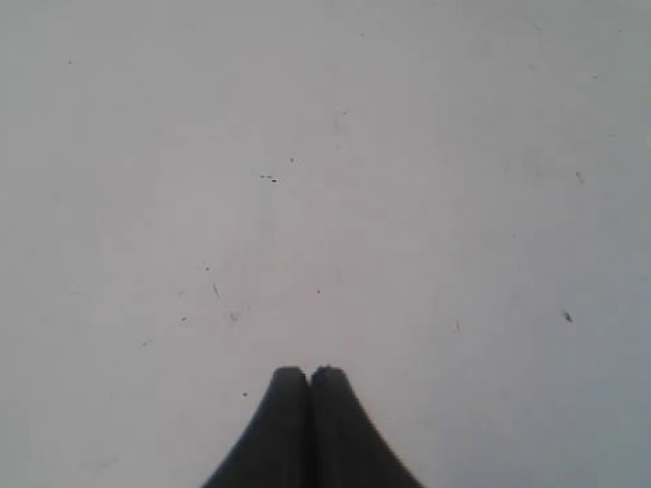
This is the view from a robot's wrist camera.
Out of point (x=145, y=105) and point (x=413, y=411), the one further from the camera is point (x=145, y=105).
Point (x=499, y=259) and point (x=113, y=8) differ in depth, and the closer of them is point (x=499, y=259).
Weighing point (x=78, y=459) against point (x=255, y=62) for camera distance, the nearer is point (x=78, y=459).
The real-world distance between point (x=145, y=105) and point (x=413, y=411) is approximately 22.2 centimetres.
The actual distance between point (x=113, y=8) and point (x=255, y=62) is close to 12.0 centimetres.
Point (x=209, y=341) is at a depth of 25.4 centimetres.
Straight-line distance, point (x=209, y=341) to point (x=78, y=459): 6.2 centimetres.
